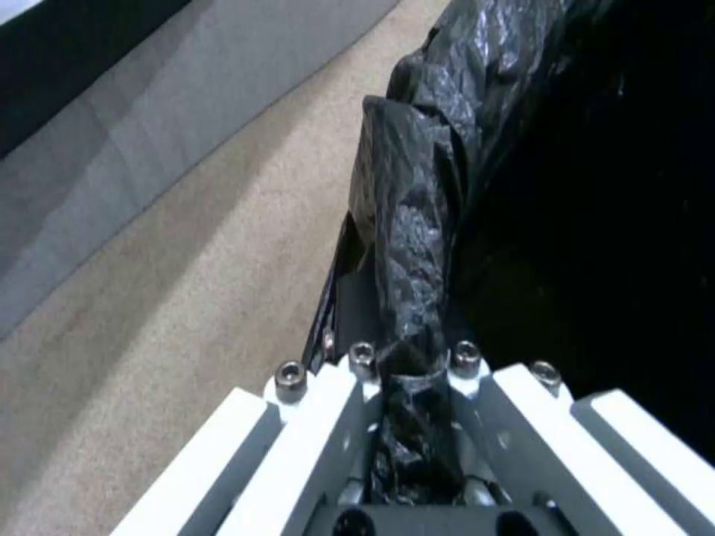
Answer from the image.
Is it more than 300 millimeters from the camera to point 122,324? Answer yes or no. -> yes
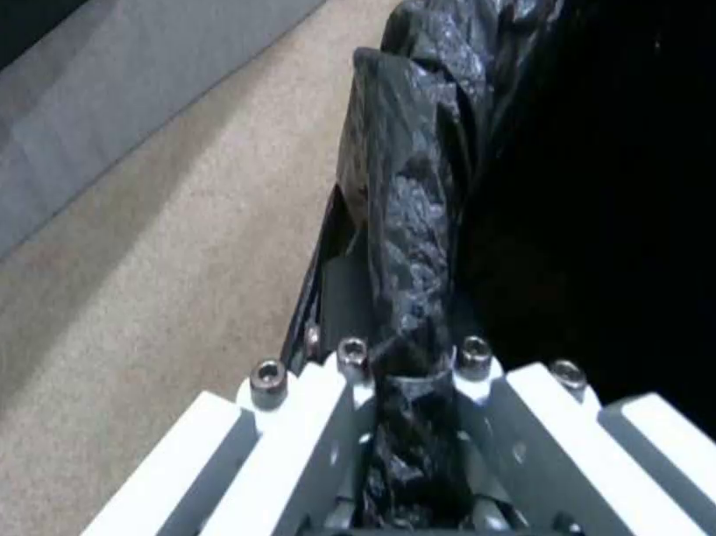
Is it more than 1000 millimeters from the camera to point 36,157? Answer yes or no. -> no
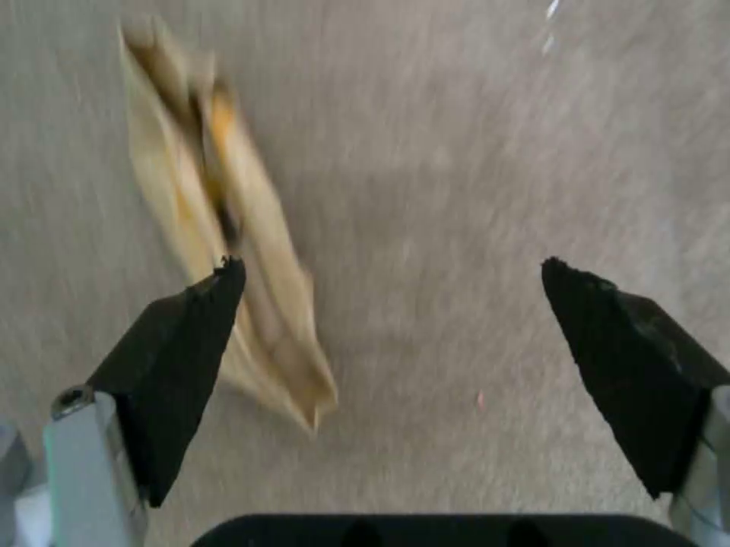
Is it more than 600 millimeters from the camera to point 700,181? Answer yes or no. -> no
